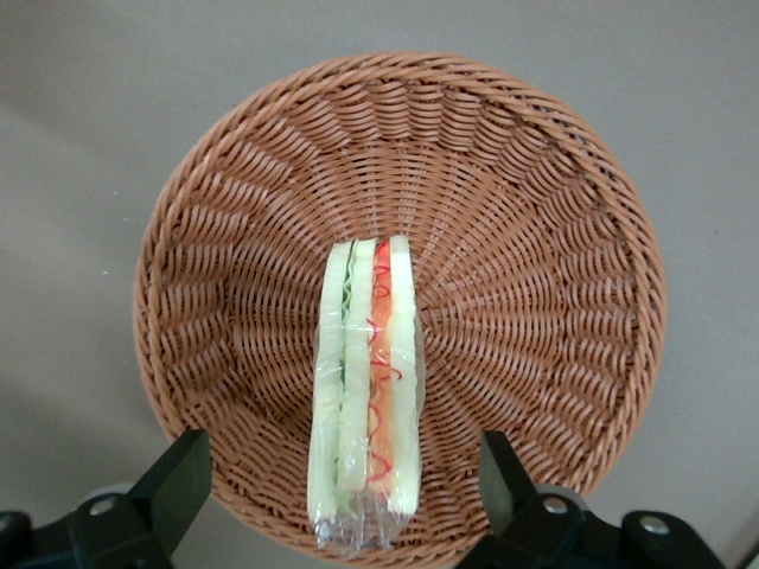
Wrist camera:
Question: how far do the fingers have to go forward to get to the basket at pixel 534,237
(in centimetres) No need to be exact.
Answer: 13 cm

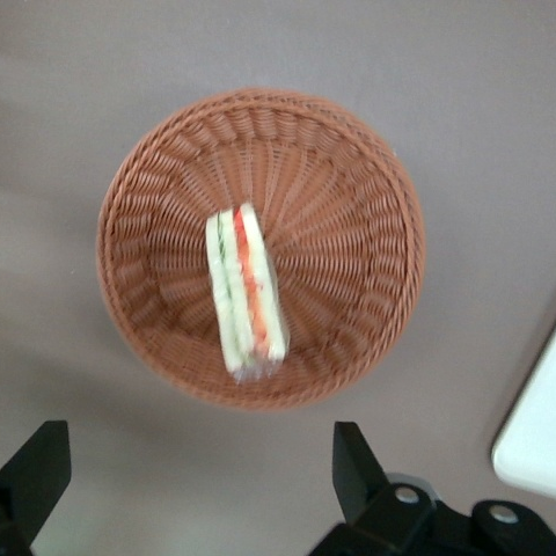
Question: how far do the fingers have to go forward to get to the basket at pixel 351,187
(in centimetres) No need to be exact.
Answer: 28 cm

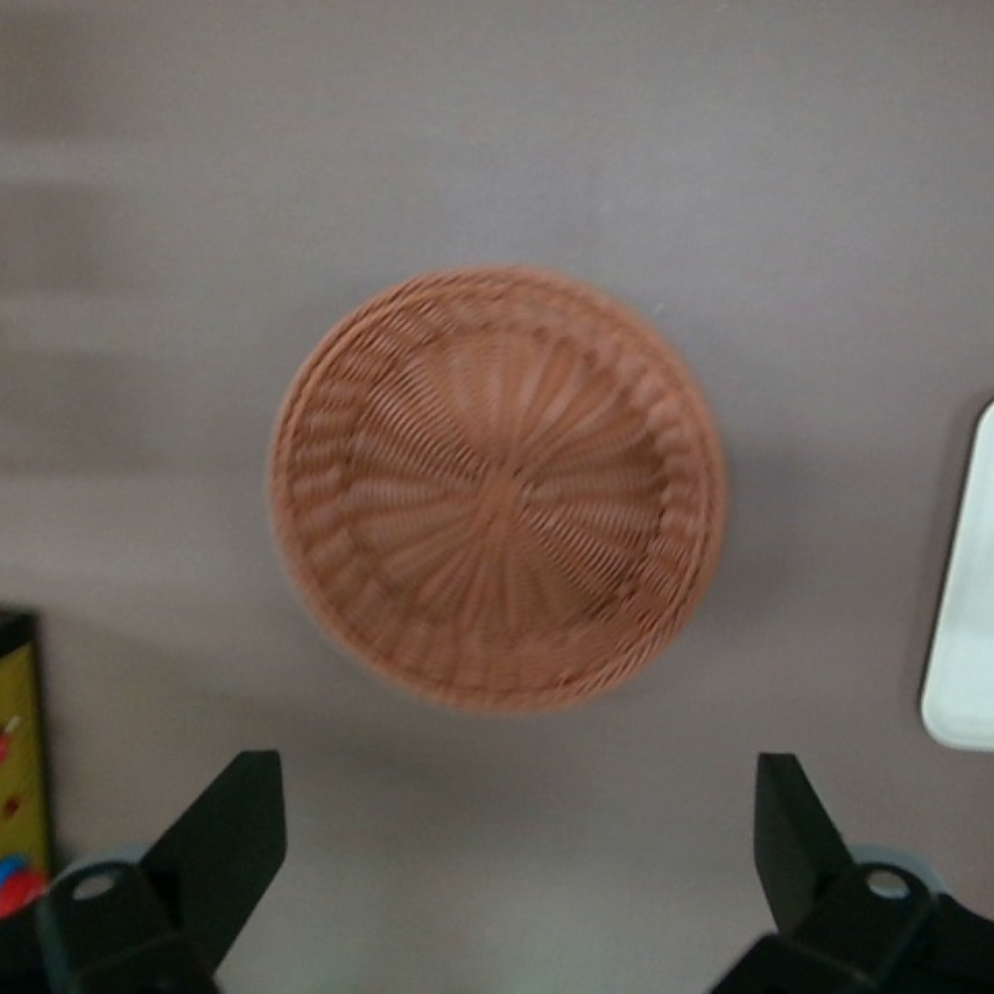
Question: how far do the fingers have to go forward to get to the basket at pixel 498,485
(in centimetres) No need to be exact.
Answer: 40 cm

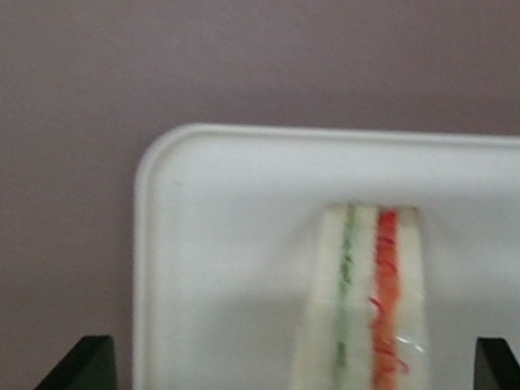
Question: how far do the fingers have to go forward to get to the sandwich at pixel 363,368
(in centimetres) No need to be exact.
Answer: 8 cm

